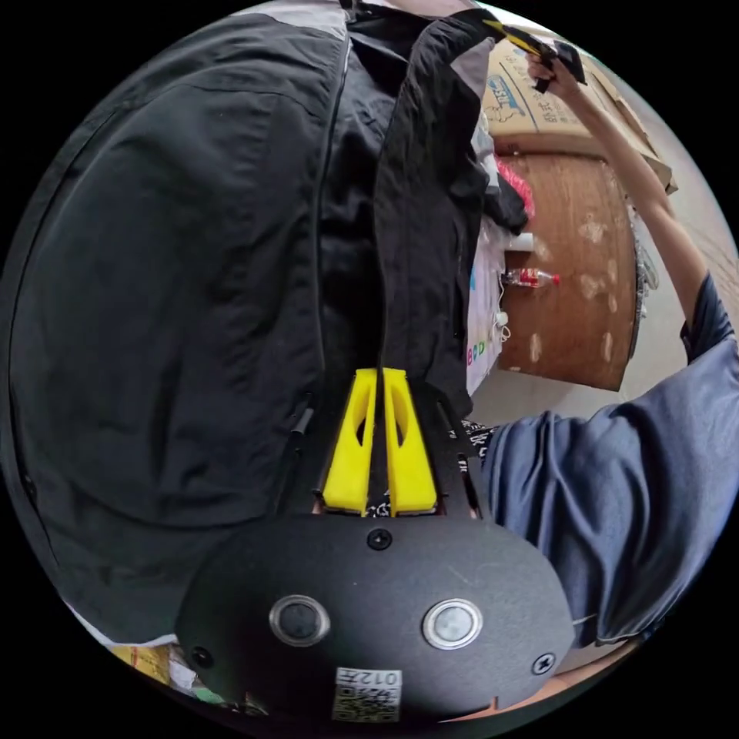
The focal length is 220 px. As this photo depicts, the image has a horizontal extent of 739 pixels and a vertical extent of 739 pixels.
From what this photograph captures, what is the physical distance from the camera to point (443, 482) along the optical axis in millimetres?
66

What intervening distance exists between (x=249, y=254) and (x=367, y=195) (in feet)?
0.363

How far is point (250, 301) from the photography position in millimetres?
104

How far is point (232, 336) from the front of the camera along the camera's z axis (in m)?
0.101

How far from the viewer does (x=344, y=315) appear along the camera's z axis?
0.158m

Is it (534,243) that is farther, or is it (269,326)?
(534,243)

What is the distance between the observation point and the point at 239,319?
10.2cm

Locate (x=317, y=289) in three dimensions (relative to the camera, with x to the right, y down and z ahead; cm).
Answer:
(-3.7, -5.9, 13.8)

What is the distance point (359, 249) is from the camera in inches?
5.87

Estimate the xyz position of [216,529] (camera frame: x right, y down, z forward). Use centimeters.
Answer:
(-9.3, 9.1, 9.0)

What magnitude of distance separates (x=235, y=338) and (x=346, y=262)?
93 millimetres

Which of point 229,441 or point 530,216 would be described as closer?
point 229,441

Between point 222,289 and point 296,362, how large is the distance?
2.55 inches

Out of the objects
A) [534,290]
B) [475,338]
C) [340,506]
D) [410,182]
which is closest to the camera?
[340,506]

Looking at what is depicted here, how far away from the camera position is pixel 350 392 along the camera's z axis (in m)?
0.106

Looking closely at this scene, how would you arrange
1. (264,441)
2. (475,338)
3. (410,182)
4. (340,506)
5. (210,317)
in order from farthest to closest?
(475,338) > (410,182) > (264,441) > (210,317) > (340,506)

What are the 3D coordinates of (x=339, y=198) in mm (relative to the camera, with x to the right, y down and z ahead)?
(-23, -129, 125)

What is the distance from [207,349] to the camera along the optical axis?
91mm

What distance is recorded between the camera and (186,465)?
8.3 centimetres

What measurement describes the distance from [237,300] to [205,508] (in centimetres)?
11.9

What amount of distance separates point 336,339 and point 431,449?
110mm

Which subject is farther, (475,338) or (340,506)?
(475,338)

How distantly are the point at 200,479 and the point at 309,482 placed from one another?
81 millimetres
